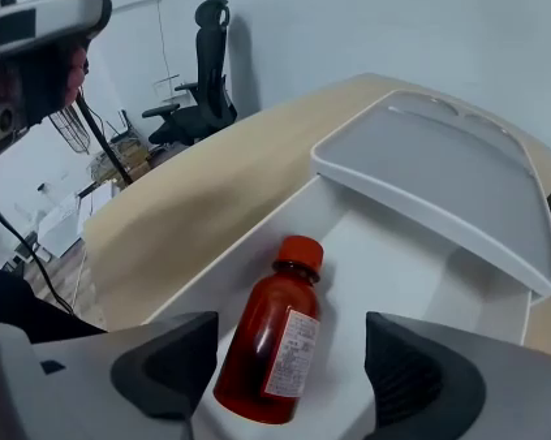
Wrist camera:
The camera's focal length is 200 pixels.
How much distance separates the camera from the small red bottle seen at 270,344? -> Somewhere near 87mm.
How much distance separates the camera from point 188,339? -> Somewhere near 65mm.
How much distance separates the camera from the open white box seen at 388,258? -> Somewhere near 146mm.
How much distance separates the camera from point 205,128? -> Somewhere near 1114mm.
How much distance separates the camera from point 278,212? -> Somewhere near 123mm.
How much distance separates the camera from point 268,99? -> Somewhere near 1201mm.
